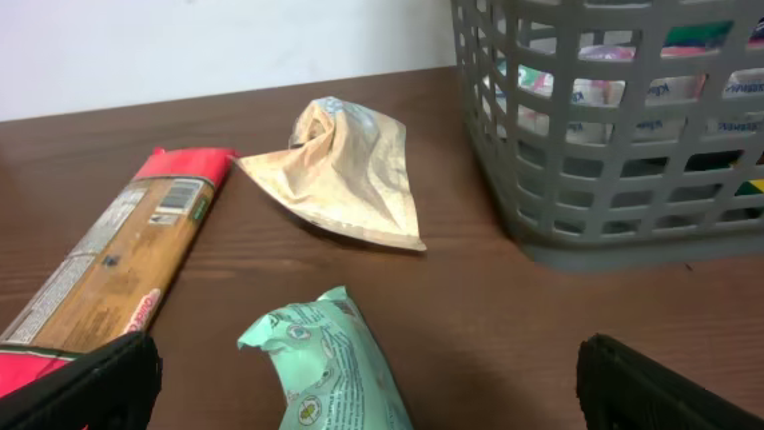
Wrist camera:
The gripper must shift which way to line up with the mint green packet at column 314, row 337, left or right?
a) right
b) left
b) left
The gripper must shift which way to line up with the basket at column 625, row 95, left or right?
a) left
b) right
b) right
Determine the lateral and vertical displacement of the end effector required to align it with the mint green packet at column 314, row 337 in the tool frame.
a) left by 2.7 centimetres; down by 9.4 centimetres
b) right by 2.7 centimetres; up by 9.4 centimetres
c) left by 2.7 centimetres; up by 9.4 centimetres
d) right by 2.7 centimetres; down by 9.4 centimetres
a) left by 2.7 centimetres; down by 9.4 centimetres
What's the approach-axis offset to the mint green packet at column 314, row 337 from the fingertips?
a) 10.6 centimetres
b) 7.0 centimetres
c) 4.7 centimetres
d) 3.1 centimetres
a) 10.6 centimetres
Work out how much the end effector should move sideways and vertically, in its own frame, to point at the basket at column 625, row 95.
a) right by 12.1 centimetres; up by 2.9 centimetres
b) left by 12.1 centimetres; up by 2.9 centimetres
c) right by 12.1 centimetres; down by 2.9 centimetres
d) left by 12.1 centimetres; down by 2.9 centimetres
a) right by 12.1 centimetres; up by 2.9 centimetres
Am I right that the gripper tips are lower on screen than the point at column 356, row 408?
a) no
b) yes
a) no
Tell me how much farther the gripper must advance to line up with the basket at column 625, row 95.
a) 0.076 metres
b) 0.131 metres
b) 0.131 metres
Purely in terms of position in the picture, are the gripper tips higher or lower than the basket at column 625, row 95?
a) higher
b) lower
b) lower
